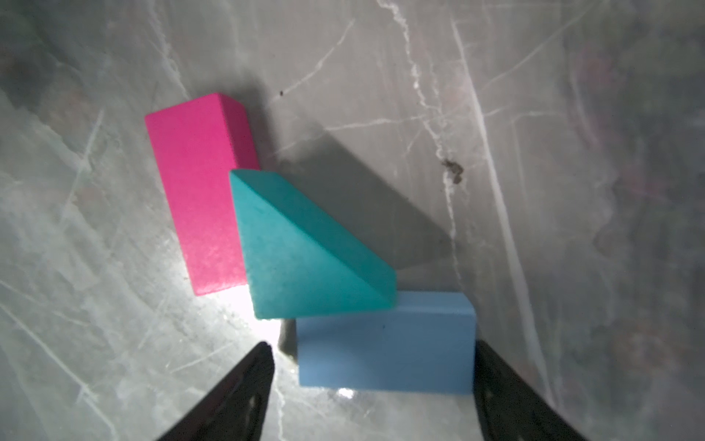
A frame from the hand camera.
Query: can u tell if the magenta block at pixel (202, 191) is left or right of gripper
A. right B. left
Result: B
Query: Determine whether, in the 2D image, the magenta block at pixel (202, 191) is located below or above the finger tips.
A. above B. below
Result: A
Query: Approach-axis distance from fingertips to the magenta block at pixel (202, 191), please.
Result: 1.2 cm.
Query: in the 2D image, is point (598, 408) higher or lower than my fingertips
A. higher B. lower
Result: B
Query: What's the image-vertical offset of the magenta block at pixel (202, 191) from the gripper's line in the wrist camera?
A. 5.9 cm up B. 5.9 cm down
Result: A
